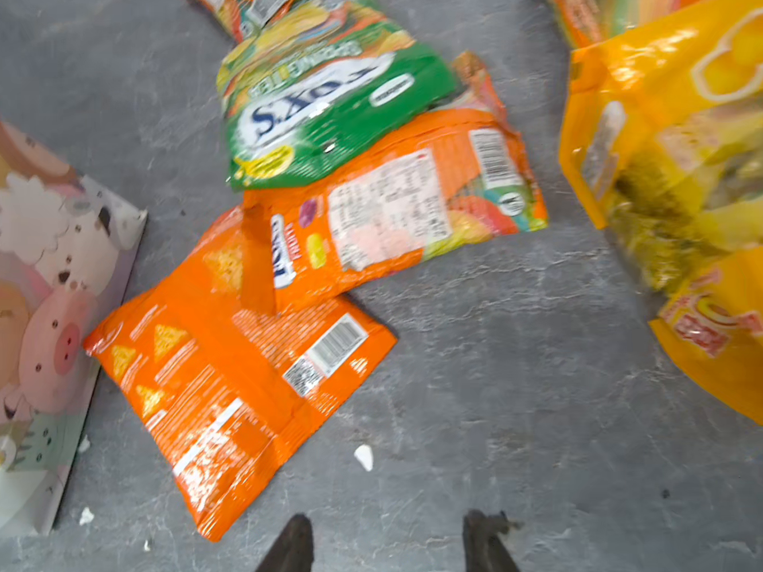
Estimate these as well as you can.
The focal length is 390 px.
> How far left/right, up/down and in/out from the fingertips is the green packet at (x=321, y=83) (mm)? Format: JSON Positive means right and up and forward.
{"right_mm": -33, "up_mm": 98, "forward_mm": 195}
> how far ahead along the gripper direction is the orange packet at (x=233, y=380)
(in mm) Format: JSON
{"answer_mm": 105}
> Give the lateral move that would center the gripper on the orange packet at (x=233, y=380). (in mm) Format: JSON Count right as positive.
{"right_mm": -76}
